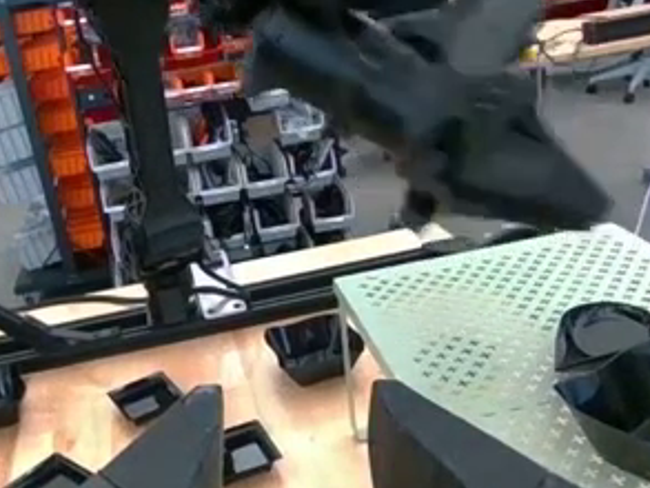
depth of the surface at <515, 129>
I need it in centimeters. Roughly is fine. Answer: Seen from the camera, the surface at <515, 129> lies at a depth of 38 cm.
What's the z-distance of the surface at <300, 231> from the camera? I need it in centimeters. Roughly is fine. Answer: The camera is separated from the surface at <300, 231> by 245 cm.
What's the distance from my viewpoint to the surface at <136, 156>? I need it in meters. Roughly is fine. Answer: In camera coordinates, the surface at <136, 156> has a depth of 0.71 m.
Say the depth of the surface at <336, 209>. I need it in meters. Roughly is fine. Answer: Relative to the camera, the surface at <336, 209> sits at a depth of 2.50 m.
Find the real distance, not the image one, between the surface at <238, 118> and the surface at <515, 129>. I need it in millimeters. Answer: Measured point to point, the surface at <238, 118> and the surface at <515, 129> are 2007 mm apart.
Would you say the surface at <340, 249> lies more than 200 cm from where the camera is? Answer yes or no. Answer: No.
